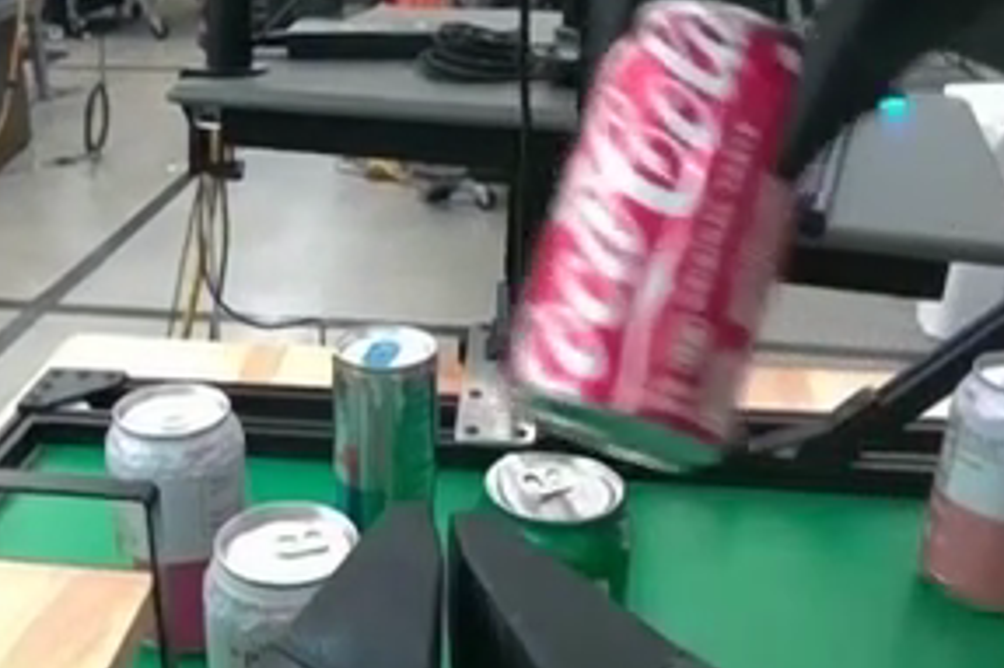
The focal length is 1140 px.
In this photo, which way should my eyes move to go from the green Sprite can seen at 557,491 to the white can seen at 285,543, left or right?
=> Left
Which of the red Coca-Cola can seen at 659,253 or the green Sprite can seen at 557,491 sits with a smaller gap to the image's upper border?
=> The red Coca-Cola can
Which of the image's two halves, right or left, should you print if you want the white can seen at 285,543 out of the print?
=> Right
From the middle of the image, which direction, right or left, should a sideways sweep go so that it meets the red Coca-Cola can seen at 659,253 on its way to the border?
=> Right
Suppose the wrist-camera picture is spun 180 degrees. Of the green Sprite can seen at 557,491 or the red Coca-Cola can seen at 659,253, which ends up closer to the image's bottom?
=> The red Coca-Cola can
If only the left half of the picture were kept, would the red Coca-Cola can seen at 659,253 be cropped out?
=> Yes
